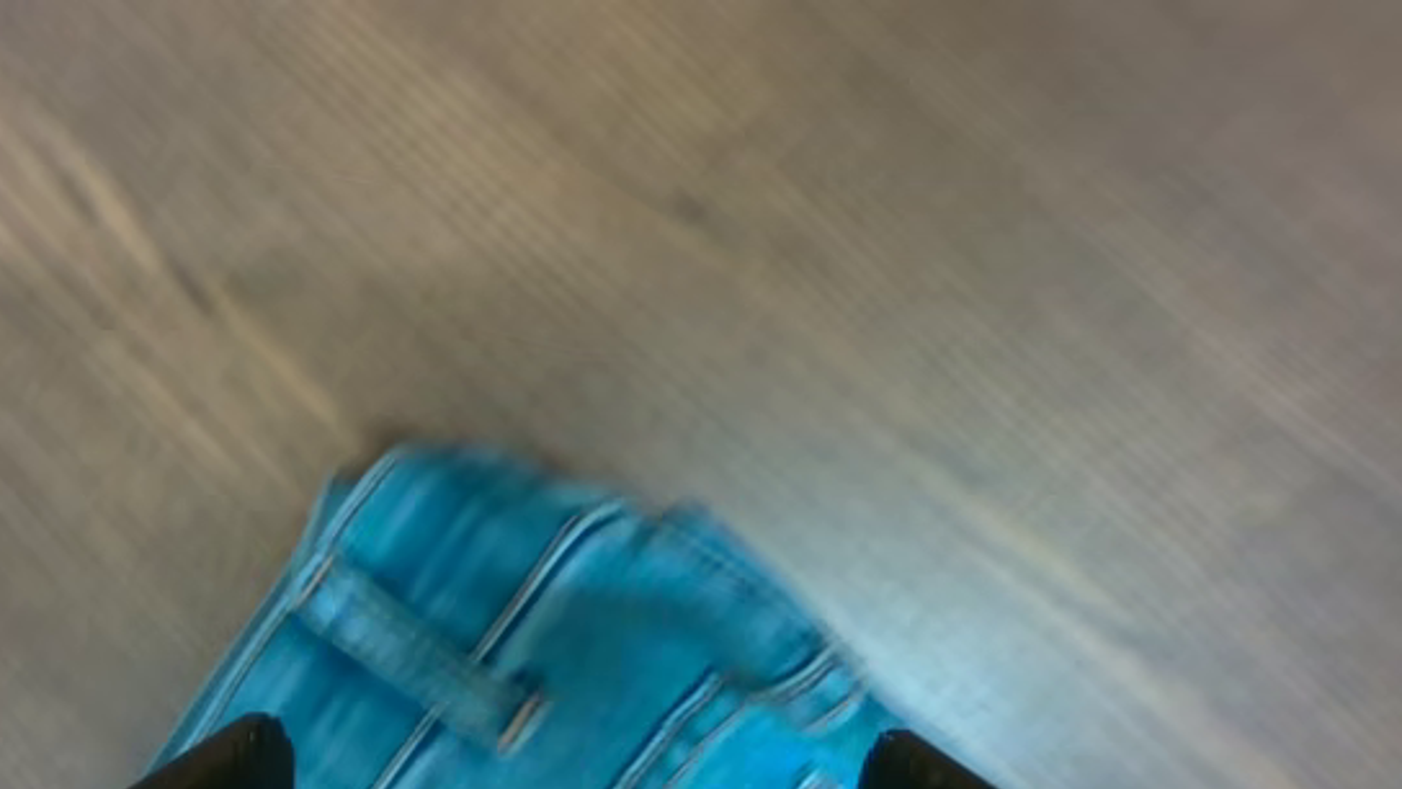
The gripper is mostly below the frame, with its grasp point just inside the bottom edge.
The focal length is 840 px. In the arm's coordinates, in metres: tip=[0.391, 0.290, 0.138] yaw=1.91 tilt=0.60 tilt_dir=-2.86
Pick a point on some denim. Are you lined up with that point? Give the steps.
Denim: pixel (576, 712)
Where the gripper would land if it went straight down: (558, 657)
Offset right in the picture ≈ 0.005 m
Offset up in the picture ≈ -0.016 m
Picture right, in the arm's axes = (cos(yaw), sin(yaw)) = (cos(1.91), sin(1.91)) = (-0.333, 0.943)
Picture up, in the arm's axes = (-sin(yaw), cos(yaw)) = (-0.943, -0.333)
Move = offset right × picture right + offset up × picture up = 0.005 × (-0.333, 0.943) + (-0.016) × (-0.943, -0.333) = (0.013, 0.010) m
Goal = tip + move = (0.391, 0.290) + (0.013, 0.010) = (0.404, 0.300) m
Distance to move = √(0.013² + 0.010²) = 0.016 m
Lined up (within 0.02 m)? 0.016 < 0.02, so yes
